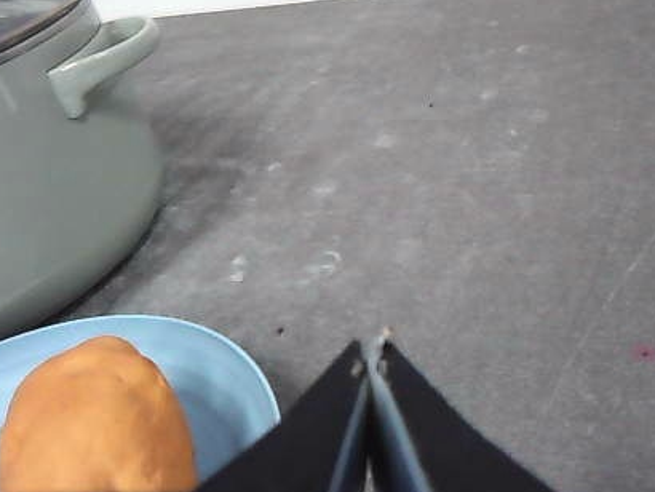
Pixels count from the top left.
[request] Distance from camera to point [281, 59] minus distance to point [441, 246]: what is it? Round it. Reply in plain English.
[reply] 11 in.
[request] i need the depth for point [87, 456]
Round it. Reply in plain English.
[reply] Looks like 9 in.
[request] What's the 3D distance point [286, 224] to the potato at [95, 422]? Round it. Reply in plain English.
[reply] Straight line: 8 in.
